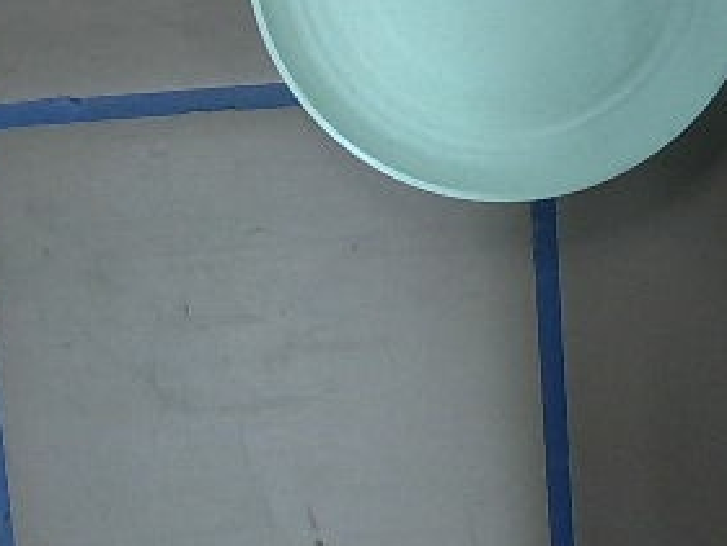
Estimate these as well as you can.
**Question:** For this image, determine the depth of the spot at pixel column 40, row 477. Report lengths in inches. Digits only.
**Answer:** 20.5

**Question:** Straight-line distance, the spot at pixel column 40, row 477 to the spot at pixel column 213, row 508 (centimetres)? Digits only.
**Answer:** 7.6

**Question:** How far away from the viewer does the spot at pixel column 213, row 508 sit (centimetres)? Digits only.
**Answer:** 51.8

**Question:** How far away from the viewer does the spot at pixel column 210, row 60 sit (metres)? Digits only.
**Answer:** 0.491

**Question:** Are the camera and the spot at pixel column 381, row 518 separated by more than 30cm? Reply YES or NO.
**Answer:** YES

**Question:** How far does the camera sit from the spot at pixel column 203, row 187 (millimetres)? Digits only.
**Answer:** 499

